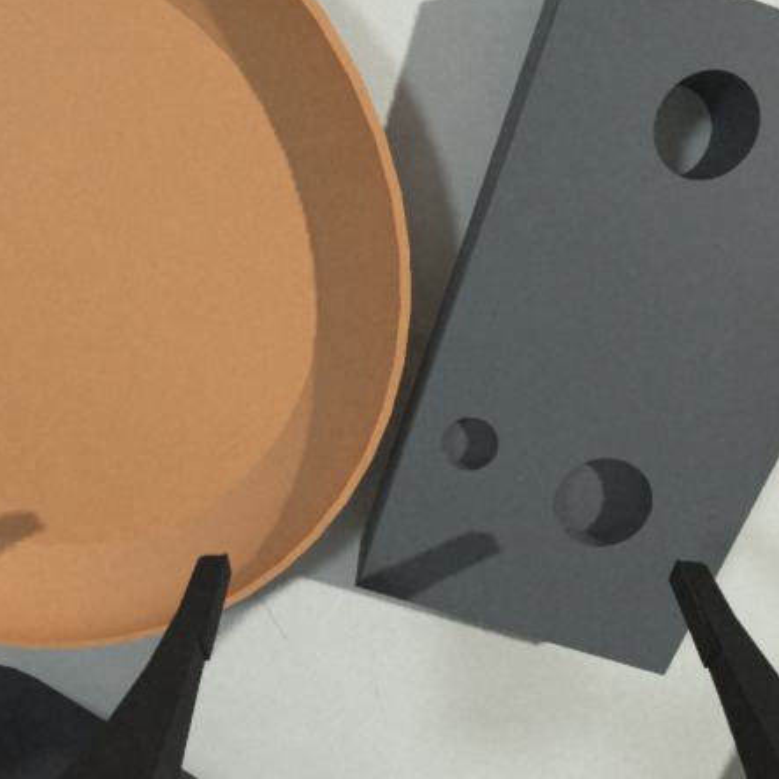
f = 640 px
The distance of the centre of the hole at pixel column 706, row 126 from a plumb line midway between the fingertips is 3.2 inches.
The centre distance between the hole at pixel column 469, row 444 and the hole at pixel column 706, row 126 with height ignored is 2.7 inches.
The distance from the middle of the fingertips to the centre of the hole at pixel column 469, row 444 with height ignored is 0.5 inches.
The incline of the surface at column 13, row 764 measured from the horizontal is 90 deg.
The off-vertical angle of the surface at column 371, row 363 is 51 deg.
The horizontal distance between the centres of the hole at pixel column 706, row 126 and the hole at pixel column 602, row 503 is 2.8 inches.
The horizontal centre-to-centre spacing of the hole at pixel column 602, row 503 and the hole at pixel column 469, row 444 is 1.1 inches.
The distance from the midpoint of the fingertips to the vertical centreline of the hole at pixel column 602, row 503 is 1.2 inches.
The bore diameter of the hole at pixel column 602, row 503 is 0.8 inches.
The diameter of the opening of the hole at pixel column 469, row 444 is 0.4 inches.
